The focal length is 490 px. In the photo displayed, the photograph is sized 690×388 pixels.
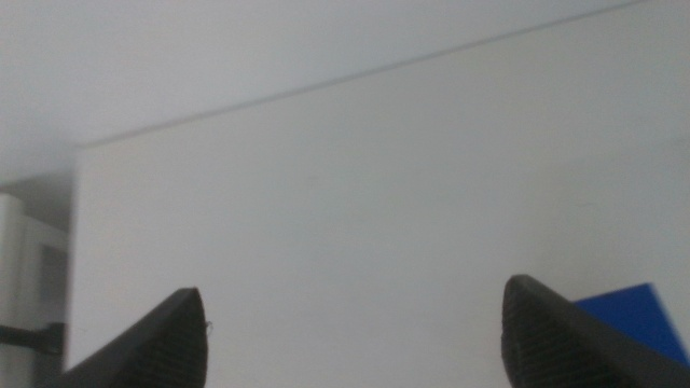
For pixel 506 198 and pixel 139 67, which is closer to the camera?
pixel 506 198

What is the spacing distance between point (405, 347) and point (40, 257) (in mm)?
509

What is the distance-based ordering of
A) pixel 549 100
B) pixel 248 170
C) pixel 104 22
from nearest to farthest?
pixel 104 22 < pixel 549 100 < pixel 248 170

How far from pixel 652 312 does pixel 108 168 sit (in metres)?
0.59

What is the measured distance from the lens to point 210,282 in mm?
515

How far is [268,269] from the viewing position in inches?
19.78

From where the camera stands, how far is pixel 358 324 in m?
0.46

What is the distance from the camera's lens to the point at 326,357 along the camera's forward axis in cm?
45.4

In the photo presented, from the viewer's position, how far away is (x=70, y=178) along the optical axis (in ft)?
2.23

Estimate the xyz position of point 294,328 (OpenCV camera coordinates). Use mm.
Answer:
(-54, 127, 472)

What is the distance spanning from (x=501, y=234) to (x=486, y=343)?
101 mm

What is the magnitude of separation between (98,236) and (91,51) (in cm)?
21.9

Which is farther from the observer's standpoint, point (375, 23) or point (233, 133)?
point (233, 133)

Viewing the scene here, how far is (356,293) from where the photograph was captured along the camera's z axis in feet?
1.54

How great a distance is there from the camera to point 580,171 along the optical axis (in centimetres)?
46.4

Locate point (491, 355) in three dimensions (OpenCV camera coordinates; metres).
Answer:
(0.120, 0.136, 0.419)

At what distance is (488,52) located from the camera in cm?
54.4
